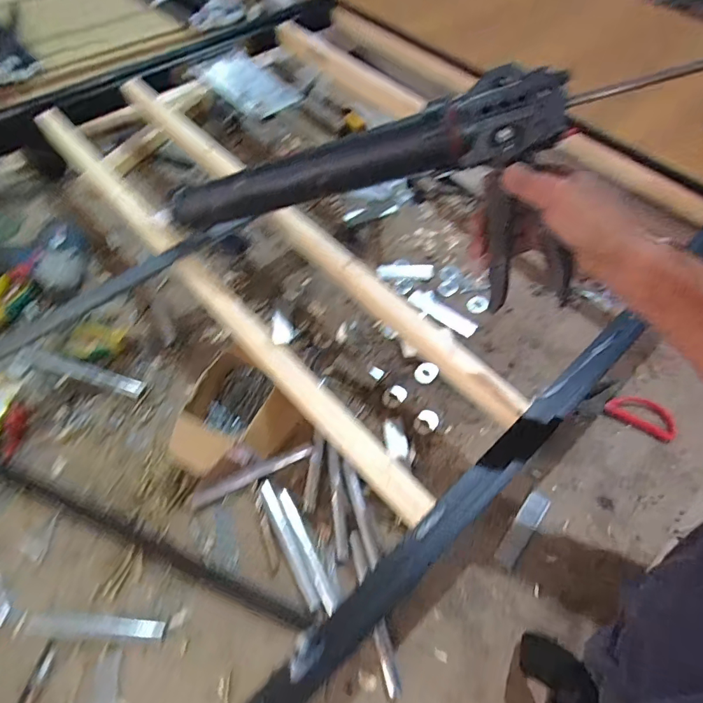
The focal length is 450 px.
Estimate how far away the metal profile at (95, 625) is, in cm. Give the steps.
Opposite edges: (24, 625), (166, 627)
Real size ~ 15.3 cm
Apparent size = sqrt((166 - 24)**2 + (627 - 625)**2) = 142 px
Depth = focal length * real size / apparent size = 450 * 15.3 / 142 = 48.5 cm
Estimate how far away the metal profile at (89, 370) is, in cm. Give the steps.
Opposite edges: (19, 352), (145, 391)
Real size ~ 19.0 cm
Apparent size = sqrt((145 - 19)**2 + (391 - 352)**2) = 132 px
Depth = focal length * real size / apparent size = 450 * 19.0 / 132 = 64.8 cm
